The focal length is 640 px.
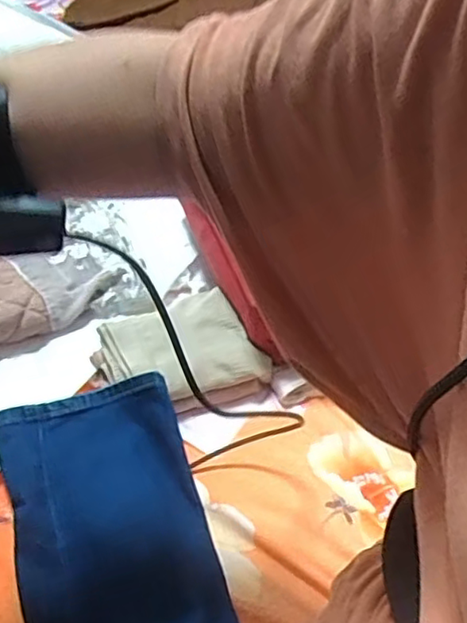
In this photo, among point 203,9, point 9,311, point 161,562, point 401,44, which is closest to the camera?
point 401,44

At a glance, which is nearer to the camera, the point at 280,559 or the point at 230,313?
the point at 280,559

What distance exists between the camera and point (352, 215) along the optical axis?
29.2cm

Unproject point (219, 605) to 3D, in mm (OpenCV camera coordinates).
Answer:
(-11, 232, 491)

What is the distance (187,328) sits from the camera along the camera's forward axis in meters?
0.685

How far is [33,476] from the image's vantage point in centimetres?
54.8

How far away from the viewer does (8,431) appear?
573 millimetres

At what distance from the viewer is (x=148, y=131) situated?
32.9cm

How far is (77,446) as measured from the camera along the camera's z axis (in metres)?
0.579

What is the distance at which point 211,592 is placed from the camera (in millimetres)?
509

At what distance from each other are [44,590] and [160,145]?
1.223ft

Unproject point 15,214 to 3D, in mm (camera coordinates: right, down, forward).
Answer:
(-116, -51, 334)

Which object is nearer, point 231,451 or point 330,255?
point 330,255

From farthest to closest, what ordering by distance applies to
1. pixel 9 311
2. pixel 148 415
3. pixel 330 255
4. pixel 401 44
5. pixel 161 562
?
pixel 9 311 > pixel 148 415 > pixel 161 562 > pixel 330 255 > pixel 401 44

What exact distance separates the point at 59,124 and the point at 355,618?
325 millimetres

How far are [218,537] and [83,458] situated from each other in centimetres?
14.1

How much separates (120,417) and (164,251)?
26.6 cm

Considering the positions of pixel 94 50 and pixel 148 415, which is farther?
pixel 148 415

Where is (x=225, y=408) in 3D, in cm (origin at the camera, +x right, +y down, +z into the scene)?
(-0.9, 10.3, 67.3)

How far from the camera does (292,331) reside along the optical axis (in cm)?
35.5

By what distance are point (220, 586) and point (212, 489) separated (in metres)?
0.094

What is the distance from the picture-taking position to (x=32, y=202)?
1.097 feet

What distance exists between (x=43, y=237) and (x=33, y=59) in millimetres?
91
